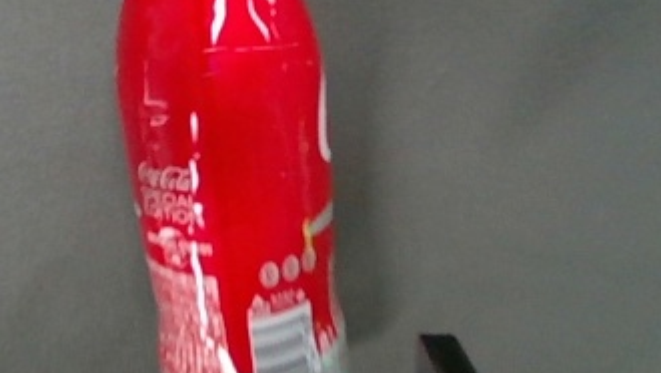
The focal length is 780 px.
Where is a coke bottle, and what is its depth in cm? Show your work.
Location: (223, 93)
Opposite edges: (124, 124), (325, 95)
Apparent span = √((325 - 124)² + (124 - 95)²) = 203 px
True span ≈ 4.4 cm
Distance = focal length × true span / apparent span = 780 × 4.4 / 203 = 16.9 cm
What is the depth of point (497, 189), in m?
0.228
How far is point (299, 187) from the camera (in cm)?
16.3
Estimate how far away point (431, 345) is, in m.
0.131
